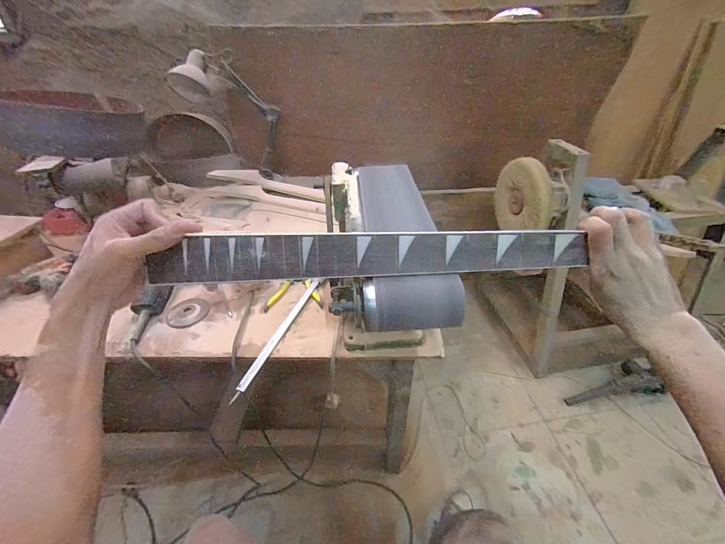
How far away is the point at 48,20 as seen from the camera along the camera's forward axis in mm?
1032

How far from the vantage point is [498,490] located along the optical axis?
3.409 feet

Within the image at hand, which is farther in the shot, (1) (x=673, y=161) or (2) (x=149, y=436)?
(1) (x=673, y=161)

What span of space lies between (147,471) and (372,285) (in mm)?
1169

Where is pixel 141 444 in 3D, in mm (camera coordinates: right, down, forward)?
(-732, 571, 1048)

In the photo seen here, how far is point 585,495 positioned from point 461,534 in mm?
716

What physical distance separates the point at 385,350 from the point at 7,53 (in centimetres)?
156.1

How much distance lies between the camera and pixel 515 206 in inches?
40.67

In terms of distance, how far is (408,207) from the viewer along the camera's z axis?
0.493m

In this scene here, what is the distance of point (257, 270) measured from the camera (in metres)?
0.361

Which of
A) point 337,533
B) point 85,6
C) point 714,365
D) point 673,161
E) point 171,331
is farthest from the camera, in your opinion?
point 673,161

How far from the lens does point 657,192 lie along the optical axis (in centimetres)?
124.1

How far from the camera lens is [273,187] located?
1.173 metres

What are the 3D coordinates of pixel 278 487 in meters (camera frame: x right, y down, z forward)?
(-0.269, 0.687, 1.013)

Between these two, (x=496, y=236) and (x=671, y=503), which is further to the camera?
(x=671, y=503)

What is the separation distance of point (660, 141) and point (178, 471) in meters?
2.297

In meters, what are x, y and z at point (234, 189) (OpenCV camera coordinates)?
(-0.475, -0.307, 1.182)

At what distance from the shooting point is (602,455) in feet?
3.552

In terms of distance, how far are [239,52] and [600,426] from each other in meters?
1.742

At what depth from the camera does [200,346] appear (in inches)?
25.34

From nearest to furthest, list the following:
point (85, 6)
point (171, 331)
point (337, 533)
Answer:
point (171, 331)
point (337, 533)
point (85, 6)

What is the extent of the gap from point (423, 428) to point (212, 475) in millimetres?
754

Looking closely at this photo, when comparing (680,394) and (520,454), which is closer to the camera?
(680,394)
